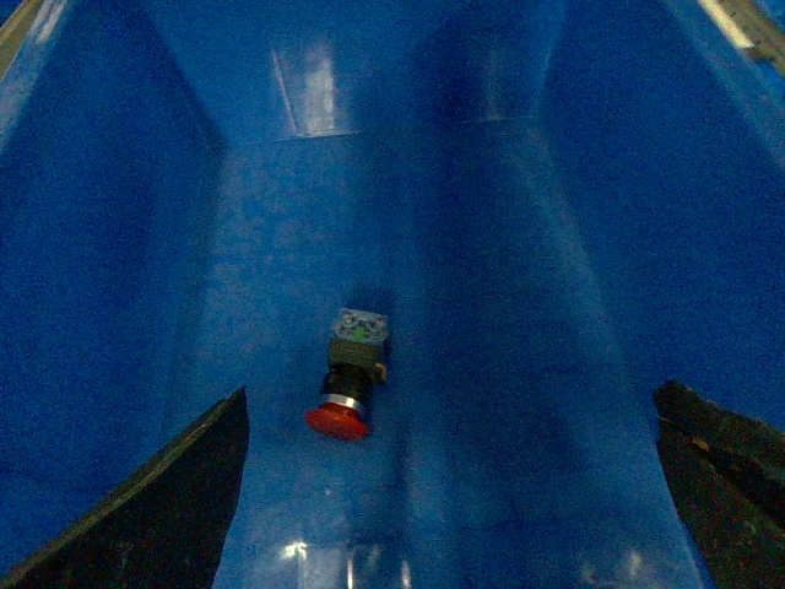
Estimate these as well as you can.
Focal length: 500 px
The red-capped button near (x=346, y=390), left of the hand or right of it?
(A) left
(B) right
(A) left
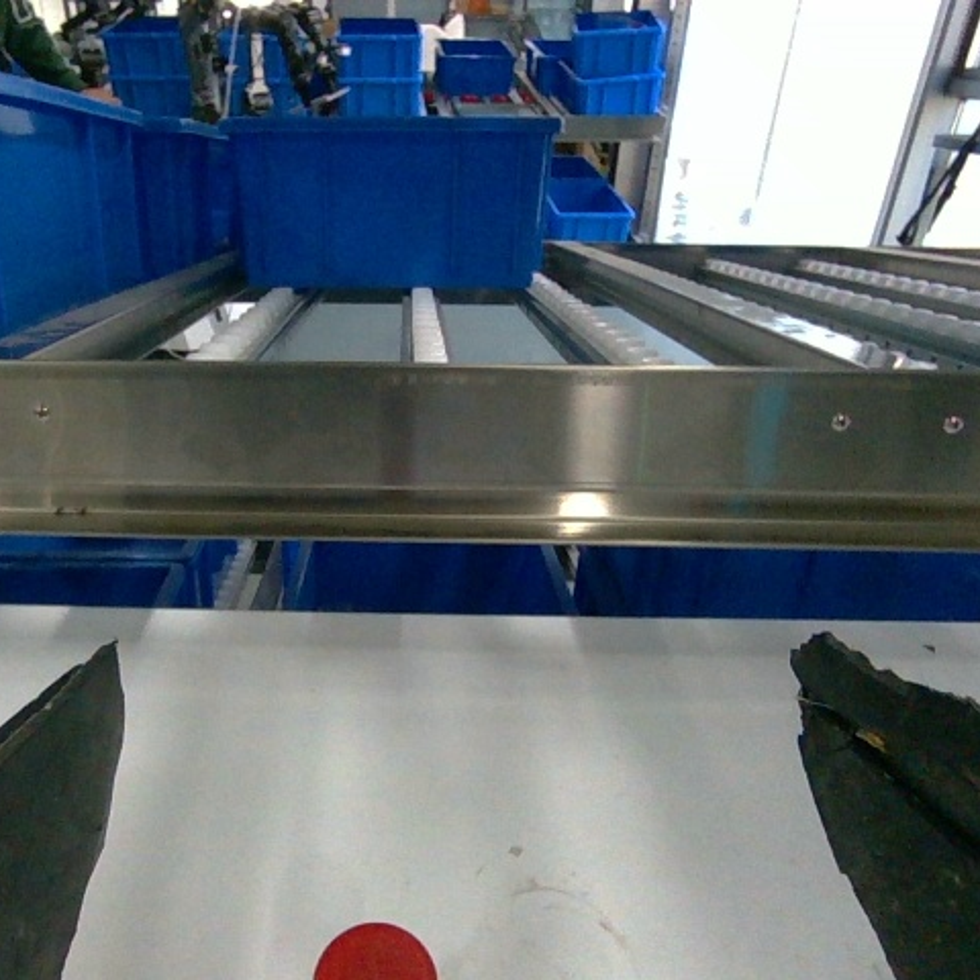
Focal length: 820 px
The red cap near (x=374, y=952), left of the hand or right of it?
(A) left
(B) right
(A) left
